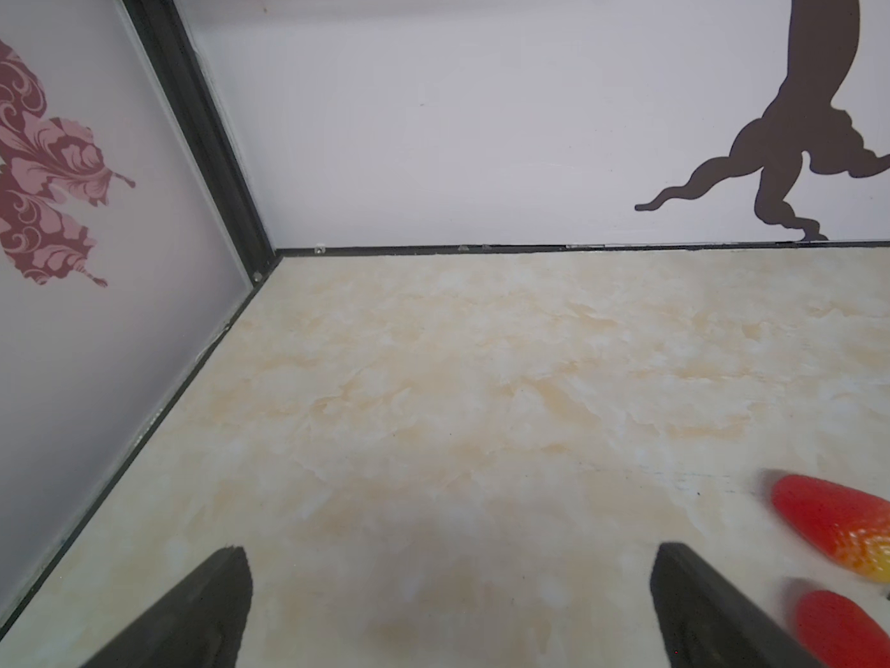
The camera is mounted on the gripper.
Let me know the depth of the strawberry at pixel column 866, row 534.
A) 20.3 cm
B) 9.7 cm
C) 42.6 cm
Answer: A) 20.3 cm
Which way is the strawberry at pixel column 866, row 534 from the fingertips, left or right, and how far?
A) 20.2 cm to the left
B) 20.2 cm to the right
Answer: B) 20.2 cm to the right
